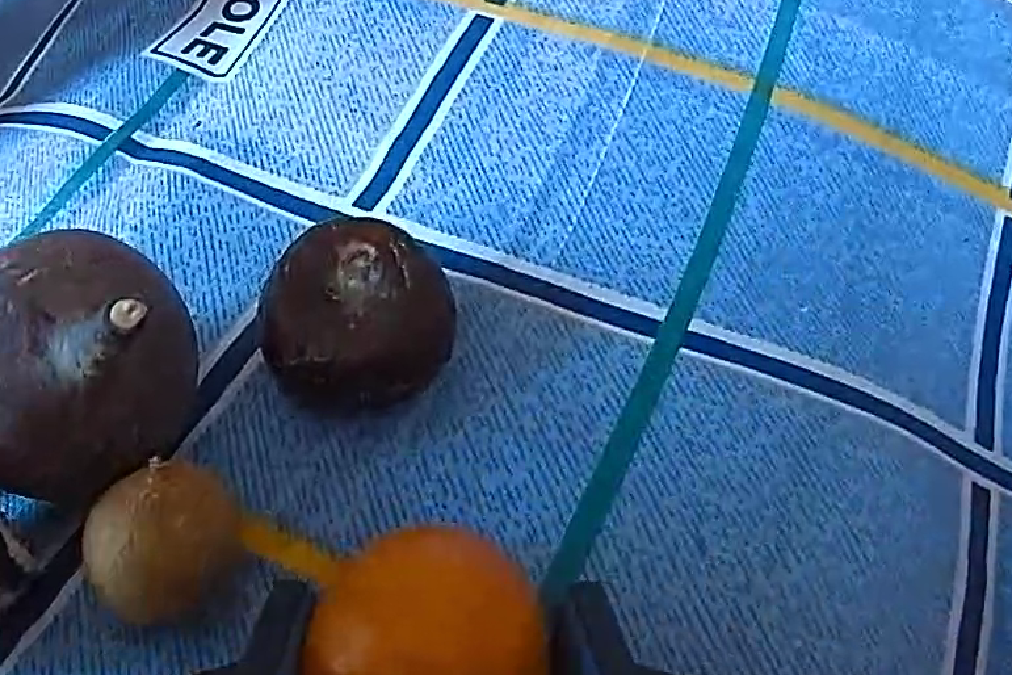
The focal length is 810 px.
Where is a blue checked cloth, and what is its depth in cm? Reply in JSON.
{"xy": [519, 58], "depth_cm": 20.3}
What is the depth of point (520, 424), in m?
0.152
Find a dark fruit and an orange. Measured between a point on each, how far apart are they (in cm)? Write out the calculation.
Dark fruit: at (357, 313), depth: about 14.6 cm
Orange: at (423, 644), depth: about 9.8 cm
Gap across the image: about 4.8 cm
Depth gap = 14.6 - 9.8 = 4.8 cm
Distance = sqrt(gap across the image^2 + depth gap^2) = sqrt(4.8^2 + 4.8^2) = 6.8 cm
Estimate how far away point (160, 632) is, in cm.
12.5
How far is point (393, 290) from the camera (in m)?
0.147
